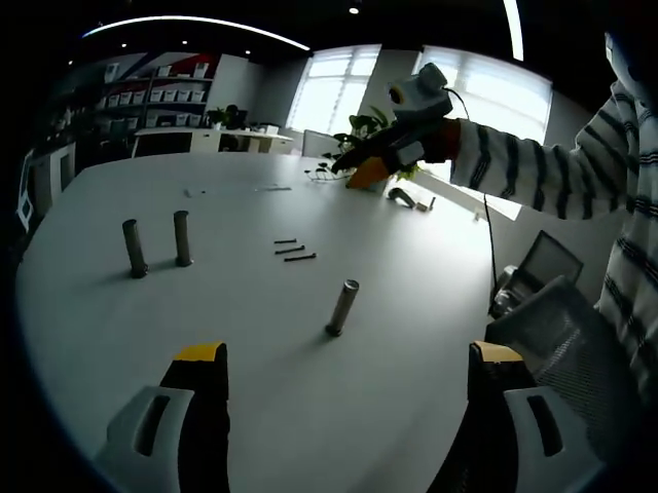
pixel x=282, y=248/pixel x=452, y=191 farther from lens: pixel x=452, y=191
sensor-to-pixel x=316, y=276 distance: 284 millimetres
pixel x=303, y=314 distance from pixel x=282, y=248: 132 millimetres
